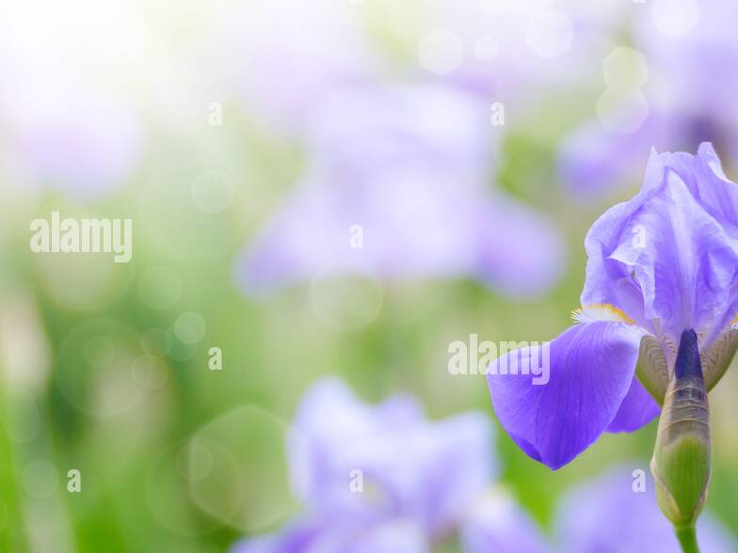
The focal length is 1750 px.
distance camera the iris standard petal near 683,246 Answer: 485 mm from the camera.
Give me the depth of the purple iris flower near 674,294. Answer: Depth: 491 mm.
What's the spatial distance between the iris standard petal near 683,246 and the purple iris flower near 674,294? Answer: Around 14 mm, point to point.
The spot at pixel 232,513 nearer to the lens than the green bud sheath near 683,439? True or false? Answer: False.
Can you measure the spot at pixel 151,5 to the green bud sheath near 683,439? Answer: It's about 601 mm.
